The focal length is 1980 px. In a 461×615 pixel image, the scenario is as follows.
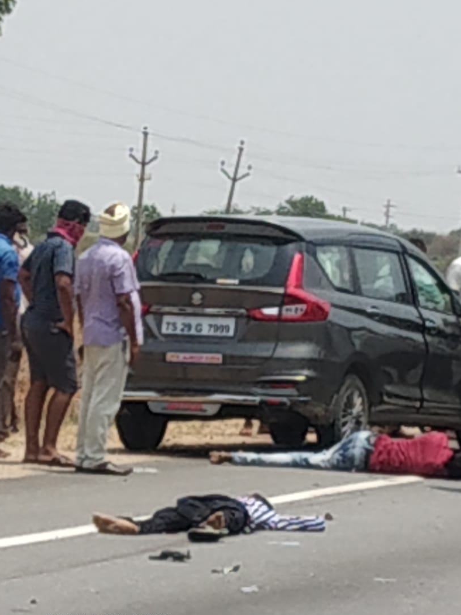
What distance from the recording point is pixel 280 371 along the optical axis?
15.0 m

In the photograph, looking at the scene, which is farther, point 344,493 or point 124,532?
point 344,493

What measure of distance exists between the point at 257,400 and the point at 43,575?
540 cm

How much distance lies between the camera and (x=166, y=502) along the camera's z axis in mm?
12267

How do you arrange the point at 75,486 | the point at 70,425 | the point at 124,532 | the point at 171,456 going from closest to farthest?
the point at 124,532
the point at 75,486
the point at 171,456
the point at 70,425

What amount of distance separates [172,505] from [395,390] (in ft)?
14.1

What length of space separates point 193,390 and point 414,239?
6543mm

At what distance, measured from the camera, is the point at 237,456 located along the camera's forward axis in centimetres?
1477

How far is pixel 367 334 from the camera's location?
15539 mm

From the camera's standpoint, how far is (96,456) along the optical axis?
13.8 meters

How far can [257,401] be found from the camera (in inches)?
586

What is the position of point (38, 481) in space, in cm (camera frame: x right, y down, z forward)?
(-128, 116, 1320)

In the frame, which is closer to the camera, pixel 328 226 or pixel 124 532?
pixel 124 532

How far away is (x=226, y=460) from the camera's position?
14.9 m

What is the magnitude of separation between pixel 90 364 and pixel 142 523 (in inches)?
119

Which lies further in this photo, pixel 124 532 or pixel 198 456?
pixel 198 456

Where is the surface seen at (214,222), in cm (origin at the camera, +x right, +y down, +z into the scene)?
(-12, -66, 1544)

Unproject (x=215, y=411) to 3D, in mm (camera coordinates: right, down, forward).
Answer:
(-116, 789, 15118)

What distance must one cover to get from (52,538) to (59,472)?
3112mm

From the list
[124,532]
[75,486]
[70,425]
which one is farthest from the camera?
[70,425]

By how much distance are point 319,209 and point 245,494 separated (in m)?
63.9

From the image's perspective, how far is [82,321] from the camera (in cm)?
1403

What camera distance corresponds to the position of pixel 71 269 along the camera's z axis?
14094 millimetres
